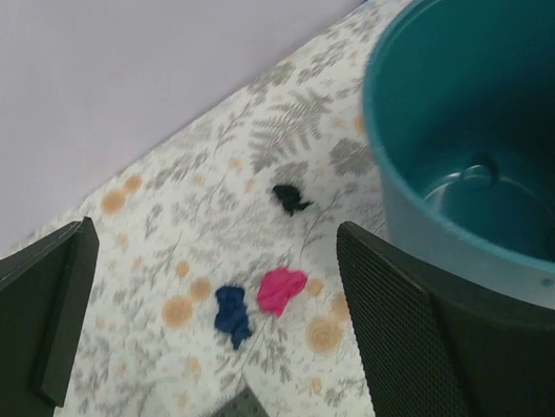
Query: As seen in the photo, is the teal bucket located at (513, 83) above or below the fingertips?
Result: above
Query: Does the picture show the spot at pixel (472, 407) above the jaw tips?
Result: no
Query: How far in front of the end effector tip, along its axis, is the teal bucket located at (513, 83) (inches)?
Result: 10.0 inches
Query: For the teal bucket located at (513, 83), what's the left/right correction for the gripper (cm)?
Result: 28.0 centimeters to the right
